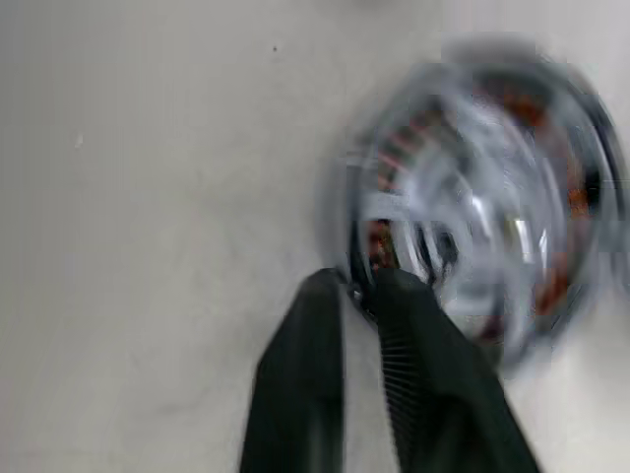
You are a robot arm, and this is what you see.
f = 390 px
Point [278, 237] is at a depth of 0.121 meters.
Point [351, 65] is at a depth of 0.123 meters.
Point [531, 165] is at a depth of 0.115 meters.
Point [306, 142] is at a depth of 0.122 meters.
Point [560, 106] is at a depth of 0.119 meters.
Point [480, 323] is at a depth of 0.115 meters.
